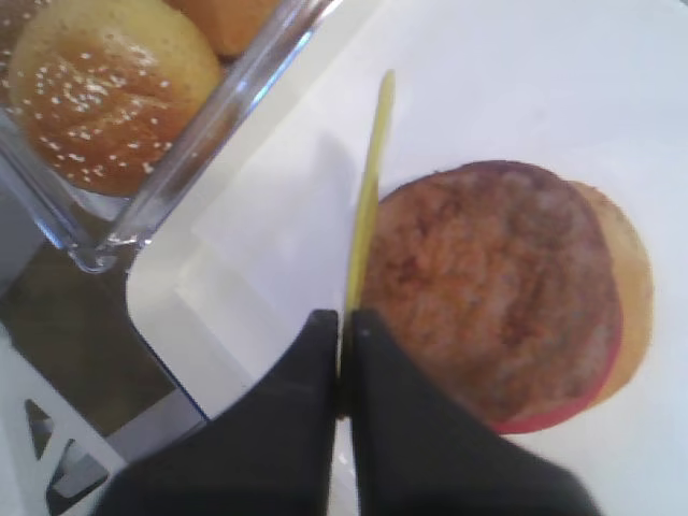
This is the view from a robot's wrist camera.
camera to the spot at (354,331) distance pls
(Unit: centimetres)
=> 10.5 centimetres.
Is the spot at (290,204) farther from the camera than the spot at (95,73)? Answer yes or no.
=> Yes.
Report the depth value at the spot at (287,76). (Unit: centimetres)
=> 22.5 centimetres.
the spot at (475,28) or the spot at (410,228) nearer to camera
=> The spot at (410,228).
Measure how far the spot at (475,28) and the spot at (354,331) are from each other. (Unit: centimetres)
=> 16.5 centimetres.
How far into the scene is the spot at (475,290), counting from the camera? (Unit: centimetres)
=> 17.6 centimetres.
Now find how far the spot at (410,228) is from the spot at (290,204). (Unit: centimetres)
=> 7.4 centimetres.
Can you estimate how far the spot at (95,73) is from the spot at (287,76)? (Unit: centimetres)
=> 7.5 centimetres.
